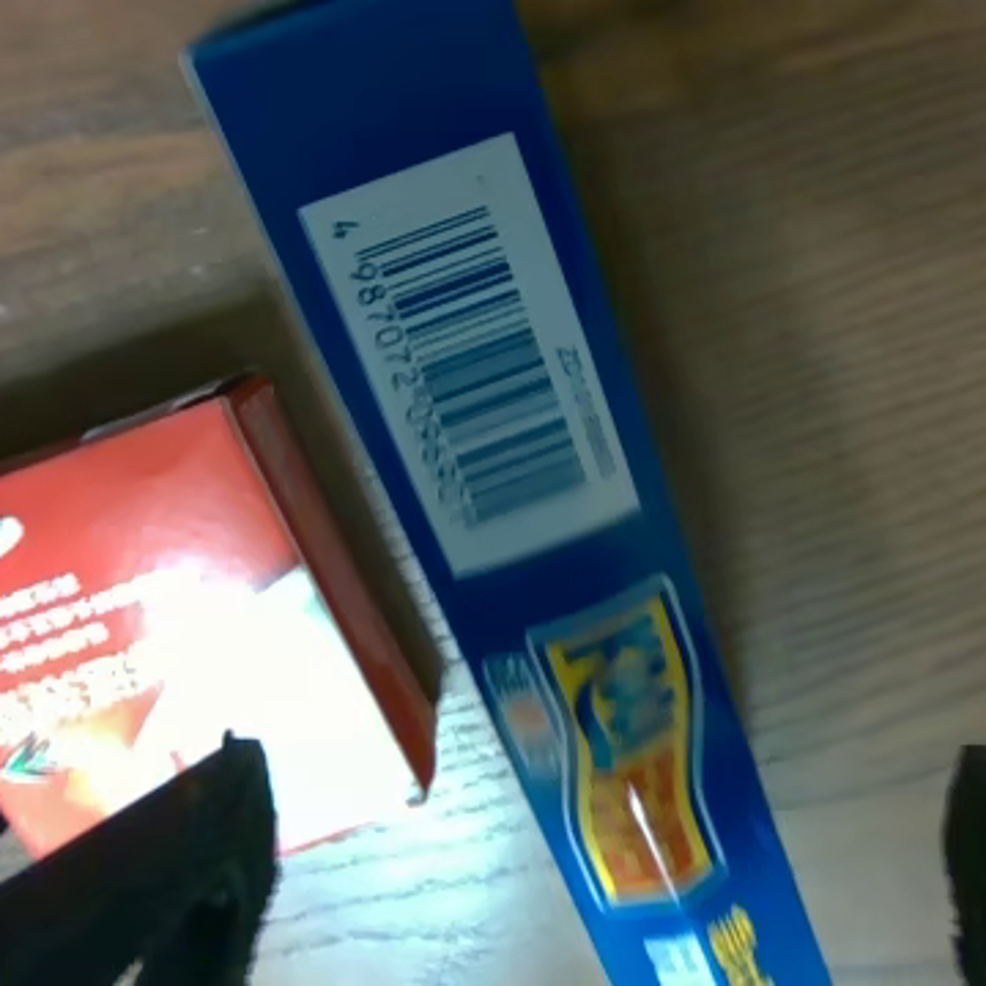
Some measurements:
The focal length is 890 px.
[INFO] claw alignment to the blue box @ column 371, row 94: 3.7 cm left and 7.0 cm up.
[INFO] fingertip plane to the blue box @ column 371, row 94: 7.9 cm.
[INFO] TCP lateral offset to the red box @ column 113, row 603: 8.6 cm left.
